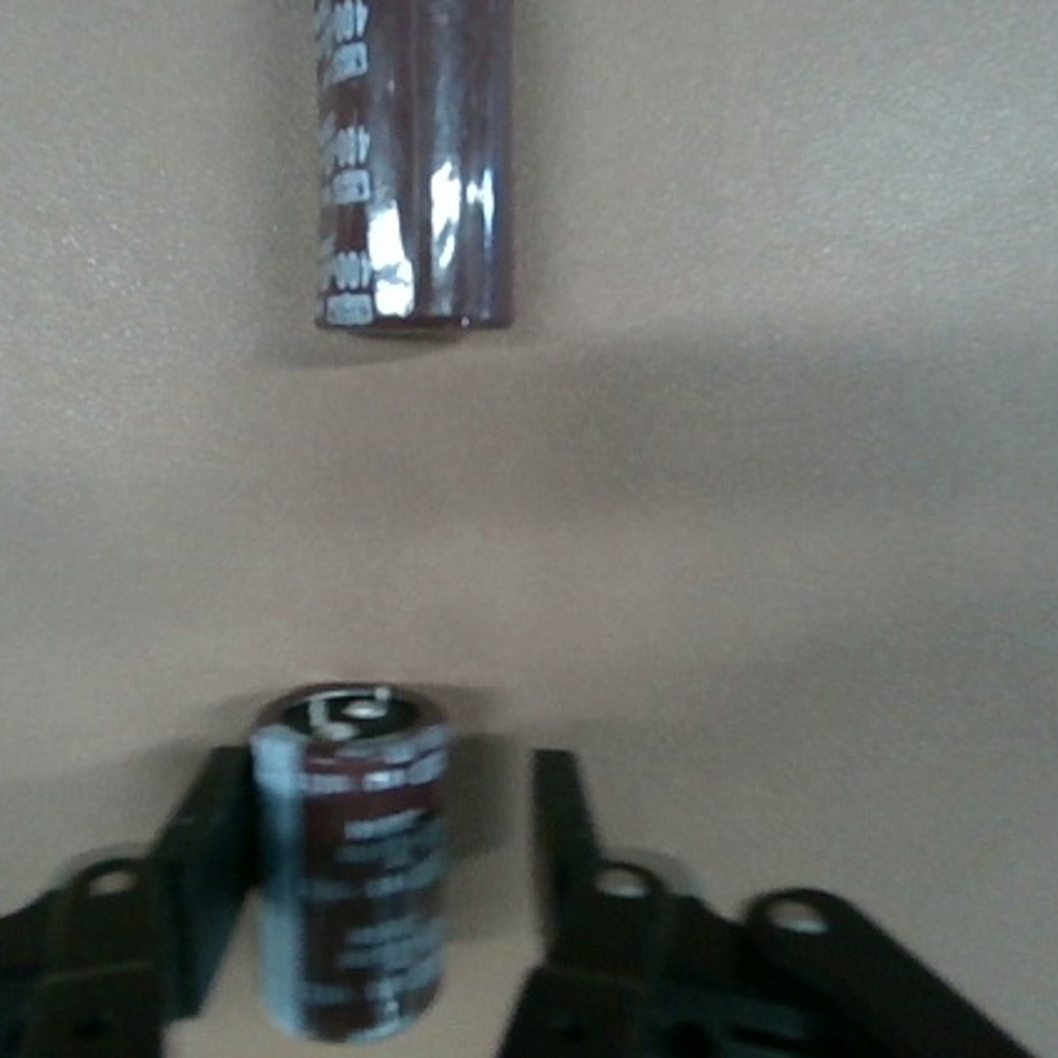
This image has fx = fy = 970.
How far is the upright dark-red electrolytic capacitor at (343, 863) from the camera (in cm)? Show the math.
Real span ≈ 2.8 cm
Edges: (263, 863), (445, 863)
Apparent span = 445 − 263 = 182 px
Depth = focal length × real span / apparent span = 970 × 2.8 / 182 = 14.9 cm
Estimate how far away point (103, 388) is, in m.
0.157
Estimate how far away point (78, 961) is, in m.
0.096
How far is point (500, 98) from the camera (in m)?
0.132
